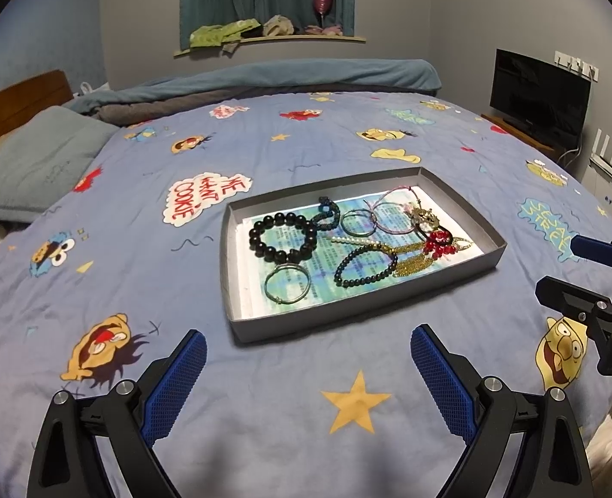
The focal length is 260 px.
[request] Work out how far pixel (321, 357) is from the camera's viewpoint. Roughly is fine.
[reply] around 200mm
[request] Relative to the camera, is pixel (391, 187) nearer than pixel (182, 315)?
[reply] no
[request] Estimate how far from the lens the shallow grey tray at (352, 309) is. Roughly is fine.
[reply] around 216mm
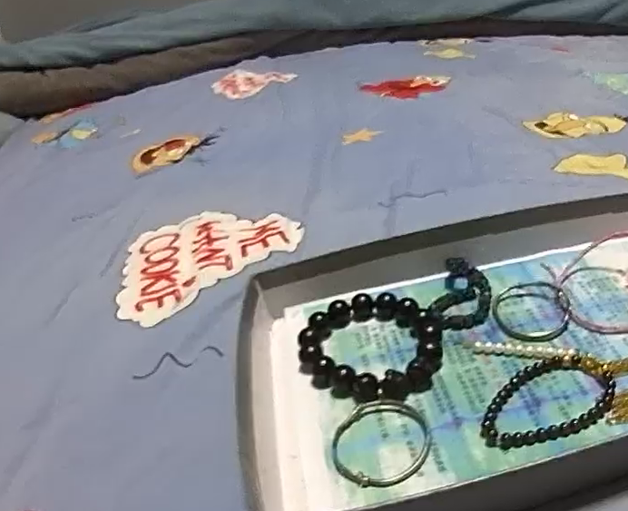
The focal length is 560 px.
[request] Work out how far pixel (329, 465) is from the camera's viewpoint. Roughly is fine.
[reply] around 243mm
[request] Relative to the camera, is pixel (269, 101) nearer than the rolled blanket at (341, 9)?
[reply] yes
[request] Estimate how far from the lens pixel (4, 189) is. Roughly is fine.
[reply] around 717mm
